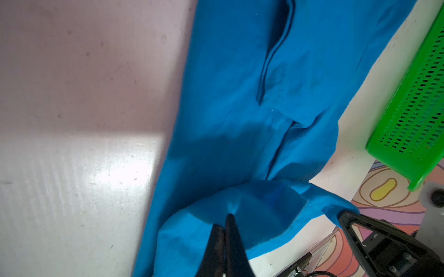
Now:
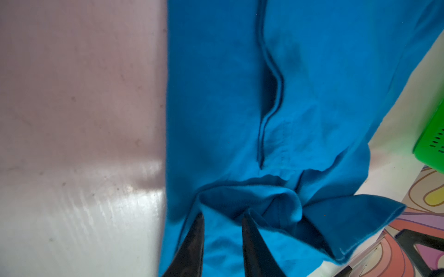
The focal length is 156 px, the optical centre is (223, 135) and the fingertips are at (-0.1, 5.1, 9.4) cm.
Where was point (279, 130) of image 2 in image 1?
[279, 69]
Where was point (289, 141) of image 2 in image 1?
[285, 82]
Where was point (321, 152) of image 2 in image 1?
[306, 103]
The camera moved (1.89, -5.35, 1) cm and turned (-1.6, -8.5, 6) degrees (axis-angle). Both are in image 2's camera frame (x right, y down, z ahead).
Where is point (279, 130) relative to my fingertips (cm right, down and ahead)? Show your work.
In image 1: (279, 69)
Lens distortion: small
Corrected for the turn = (279, 69) rotated by (1.6, 8.5, -6) degrees = (299, 52)
Shift in y = 52 - 130 = -78 px
Pixels from centre = 52 - 135 = -83 px
Depth = (focal length * move down - pixels from centre * move ahead) / shift = (156 * (-5.35) - (-83) * 1) / (-78) = (-834.6 - (-83)) / (-78) = -751.6 / (-78) = 9.6 cm
Right of the camera = (x - centre x) * depth / focal length = (279 - 223) * 9.6 / 156 = 3.4 cm
Down from the camera = (y - centre y) * depth / focal length = (130 - 135) * 9.6 / 156 = -0.3 cm
From the fingertips = (right, down, depth) - fingertips = (3.4, -0.3, 9.6) - (-0.1, 5.1, 9.4) = (3.5, -5.4, 0.2) cm
Between the fingers? no
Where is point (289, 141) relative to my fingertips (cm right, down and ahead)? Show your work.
In image 1: (285, 82)
Lens distortion: small
Corrected for the turn = (285, 82) rotated by (1.6, 8.5, -6) degrees = (308, 65)
Shift in y = 65 - 141 = -76 px
Pixels from centre = 65 - 135 = -70 px
Depth = (focal length * move down - pixels from centre * move ahead) / shift = (156 * (-5.35) - (-70) * 1) / (-76) = (-834.6 - (-70)) / (-76) = -764.6 / (-76) = 10.1 cm
Right of the camera = (x - centre x) * depth / focal length = (289 - 223) * 10.1 / 156 = 4.3 cm
Down from the camera = (y - centre y) * depth / focal length = (141 - 135) * 10.1 / 156 = 0.4 cm
From the fingertips = (right, down, depth) - fingertips = (4.3, 0.4, 10.1) - (-0.1, 5.1, 9.4) = (4.4, -4.7, 0.7) cm
Between the fingers? no
